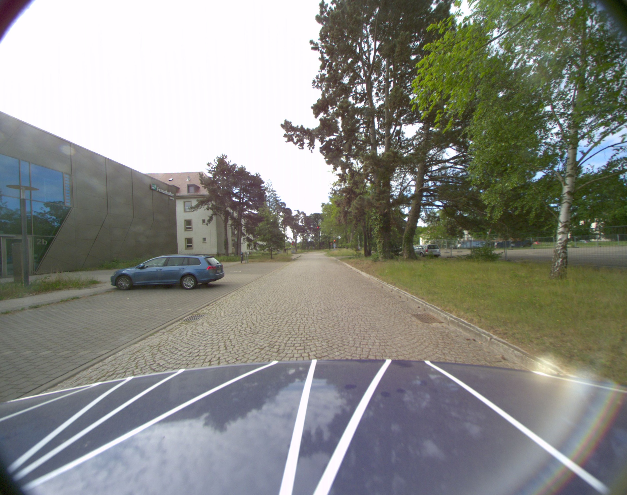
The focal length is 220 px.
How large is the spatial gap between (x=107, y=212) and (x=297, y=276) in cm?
1902

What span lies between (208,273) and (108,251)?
17097 millimetres

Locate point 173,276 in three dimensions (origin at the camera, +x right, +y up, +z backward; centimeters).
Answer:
(-588, -110, -919)

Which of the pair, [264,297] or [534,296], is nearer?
[534,296]

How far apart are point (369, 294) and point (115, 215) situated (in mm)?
24346

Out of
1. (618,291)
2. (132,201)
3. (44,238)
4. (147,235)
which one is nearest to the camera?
(618,291)

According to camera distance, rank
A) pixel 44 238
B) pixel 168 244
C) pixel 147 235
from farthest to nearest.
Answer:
pixel 168 244, pixel 147 235, pixel 44 238

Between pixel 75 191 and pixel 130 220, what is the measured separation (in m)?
5.23

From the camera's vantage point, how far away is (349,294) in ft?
25.9

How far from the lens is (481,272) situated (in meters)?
9.77

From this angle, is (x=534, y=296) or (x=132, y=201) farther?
(x=132, y=201)

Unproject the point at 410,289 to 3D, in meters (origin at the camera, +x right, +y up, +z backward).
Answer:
(3.18, -1.31, -7.28)

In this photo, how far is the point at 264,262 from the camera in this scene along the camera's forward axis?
92.7 ft

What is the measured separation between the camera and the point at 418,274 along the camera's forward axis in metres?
9.60

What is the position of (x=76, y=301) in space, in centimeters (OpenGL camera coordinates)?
(-833, -179, -770)

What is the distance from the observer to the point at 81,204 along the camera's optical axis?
1737cm

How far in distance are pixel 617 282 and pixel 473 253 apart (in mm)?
9907

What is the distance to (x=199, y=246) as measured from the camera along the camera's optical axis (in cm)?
4117

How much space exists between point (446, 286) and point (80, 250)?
80.9 ft

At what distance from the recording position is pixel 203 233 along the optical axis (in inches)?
1619

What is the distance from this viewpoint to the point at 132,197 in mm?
22158

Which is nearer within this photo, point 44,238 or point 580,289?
point 580,289

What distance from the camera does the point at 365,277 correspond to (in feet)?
38.9
